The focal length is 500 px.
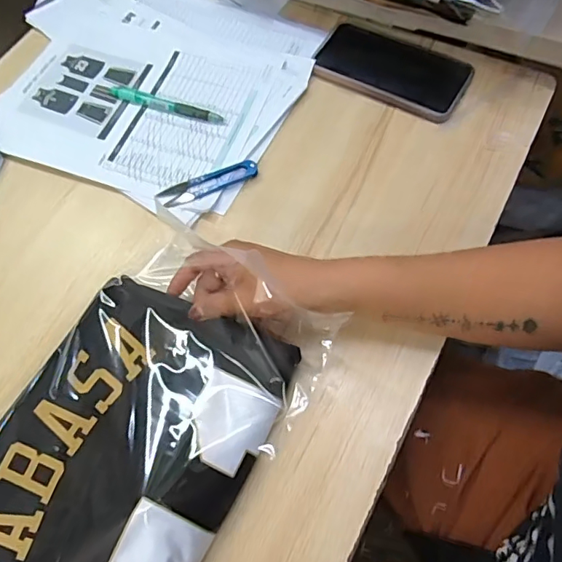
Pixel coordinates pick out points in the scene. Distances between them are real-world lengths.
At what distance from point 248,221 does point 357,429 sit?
21.8 centimetres

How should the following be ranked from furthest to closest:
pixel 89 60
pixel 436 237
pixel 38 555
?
pixel 89 60 > pixel 436 237 > pixel 38 555

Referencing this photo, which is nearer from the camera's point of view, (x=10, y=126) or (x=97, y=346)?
(x=97, y=346)

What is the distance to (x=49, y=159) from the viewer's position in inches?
20.42

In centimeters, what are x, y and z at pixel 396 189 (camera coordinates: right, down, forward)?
(11.5, -9.1, 49.3)

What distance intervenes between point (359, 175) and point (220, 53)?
0.23m

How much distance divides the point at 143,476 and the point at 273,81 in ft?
1.37

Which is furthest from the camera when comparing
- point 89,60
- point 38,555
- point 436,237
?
point 89,60

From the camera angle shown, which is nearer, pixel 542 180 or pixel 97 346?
pixel 97 346

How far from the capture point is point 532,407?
0.45 meters

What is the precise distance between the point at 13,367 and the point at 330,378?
0.903ft

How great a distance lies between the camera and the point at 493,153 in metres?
0.50

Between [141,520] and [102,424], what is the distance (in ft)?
0.27

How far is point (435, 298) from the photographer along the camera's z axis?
1.231ft

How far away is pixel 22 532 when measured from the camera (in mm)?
357

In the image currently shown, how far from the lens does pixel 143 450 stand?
370 millimetres

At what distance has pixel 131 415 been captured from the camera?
0.39 meters

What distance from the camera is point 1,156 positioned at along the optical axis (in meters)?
0.53

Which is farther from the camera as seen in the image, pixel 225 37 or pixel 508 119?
pixel 225 37

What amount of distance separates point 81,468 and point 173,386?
0.292ft

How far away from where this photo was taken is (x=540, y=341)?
0.37m

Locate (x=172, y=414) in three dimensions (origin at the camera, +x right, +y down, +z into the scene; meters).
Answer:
(-0.083, 0.102, 0.380)

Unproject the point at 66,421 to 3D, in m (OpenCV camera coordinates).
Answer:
(-0.168, 0.110, 0.390)
